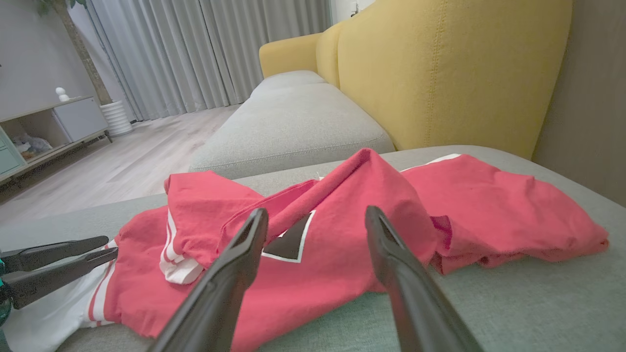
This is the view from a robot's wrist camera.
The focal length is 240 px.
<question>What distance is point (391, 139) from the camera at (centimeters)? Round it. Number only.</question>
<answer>67</answer>
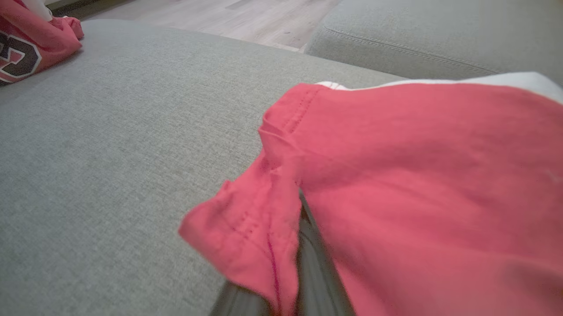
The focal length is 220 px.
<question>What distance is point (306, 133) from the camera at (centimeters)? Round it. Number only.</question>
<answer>13</answer>
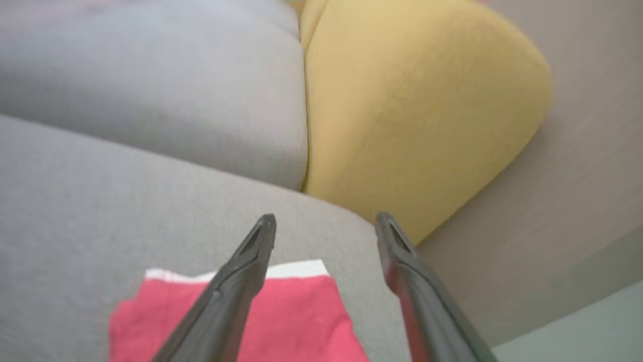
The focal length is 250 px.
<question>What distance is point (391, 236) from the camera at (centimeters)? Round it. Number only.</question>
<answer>9</answer>
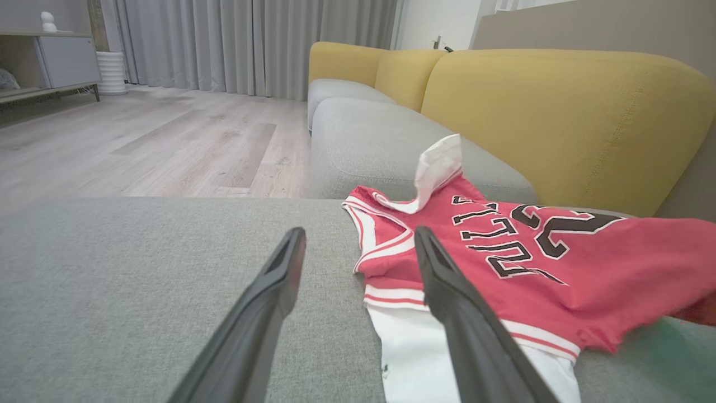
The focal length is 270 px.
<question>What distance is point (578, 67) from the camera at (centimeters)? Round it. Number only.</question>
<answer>68</answer>
